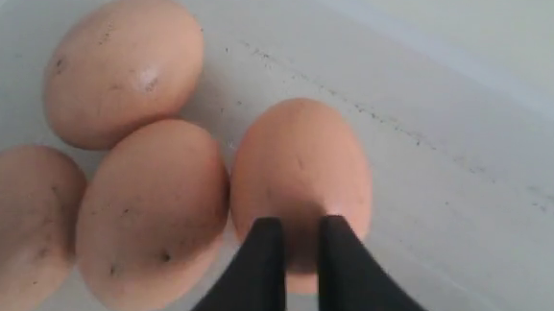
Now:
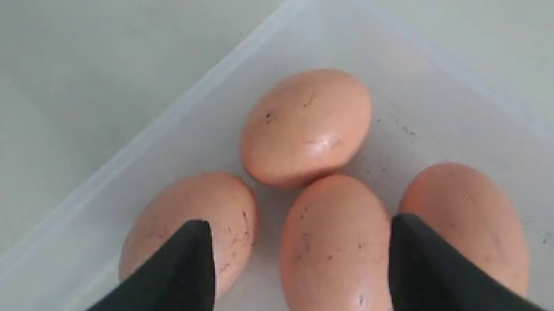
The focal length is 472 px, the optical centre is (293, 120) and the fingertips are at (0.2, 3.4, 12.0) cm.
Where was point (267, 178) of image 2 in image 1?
[79, 138]
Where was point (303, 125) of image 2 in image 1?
[104, 68]
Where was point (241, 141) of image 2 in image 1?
[44, 100]
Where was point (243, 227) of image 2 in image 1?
[55, 204]
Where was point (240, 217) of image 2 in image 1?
[49, 193]
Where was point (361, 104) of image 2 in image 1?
[180, 31]
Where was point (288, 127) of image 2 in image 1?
[85, 74]
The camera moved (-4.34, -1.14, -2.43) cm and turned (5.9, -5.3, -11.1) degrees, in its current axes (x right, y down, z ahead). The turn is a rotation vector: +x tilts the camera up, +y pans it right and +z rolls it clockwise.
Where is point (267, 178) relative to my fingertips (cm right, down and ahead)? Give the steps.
Match in image 1: (79, 138)
Lens distortion: small
Corrected for the turn = (79, 138) rotated by (-5.9, 5.3, 11.1) degrees = (124, 149)
Shift in x = 124 - 267 = -143 px
Pixels from centre = 124 - 293 = -169 px
Depth = (focal length * move right - pixels from centre * move ahead) / shift = (472 * (-4.34) - (-169) * (-2.43)) / (-143) = (-2048.48 - 410.67) / (-143) = -2459.15 / (-143) = 17.2 cm
Right of the camera = (x - centre x) * depth / focal length = (267 - 293) * 17.2 / 472 = -0.9 cm
Down from the camera = (y - centre y) * depth / focal length = (178 - 120) * 17.2 / 472 = 2.1 cm
From the fingertips = (right, down, depth) - fingertips = (-0.9, 2.1, 17.2) - (0.2, 3.4, 12.0) = (-1.1, -1.3, 5.2) cm
Between the fingers? no
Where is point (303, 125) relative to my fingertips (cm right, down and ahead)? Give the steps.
Match in image 1: (104, 68)
Lens distortion: small
Corrected for the turn = (104, 68) rotated by (-5.9, 5.3, 11.1) degrees = (163, 88)
Shift in x = 163 - 303 = -140 px
Pixels from centre = 163 - 293 = -130 px
Depth = (focal length * move right - pixels from centre * move ahead) / shift = (472 * (-4.34) - (-130) * (-2.43)) / (-140) = (-2048.48 - 315.9) / (-140) = -2364.38 / (-140) = 16.9 cm
Right of the camera = (x - centre x) * depth / focal length = (303 - 293) * 16.9 / 472 = 0.4 cm
Down from the camera = (y - centre y) * depth / focal length = (125 - 120) * 16.9 / 472 = 0.2 cm
From the fingertips = (right, down, depth) - fingertips = (0.4, 0.2, 16.9) - (0.2, 3.4, 12.0) = (0.2, -3.2, 4.9) cm
Between the fingers? no
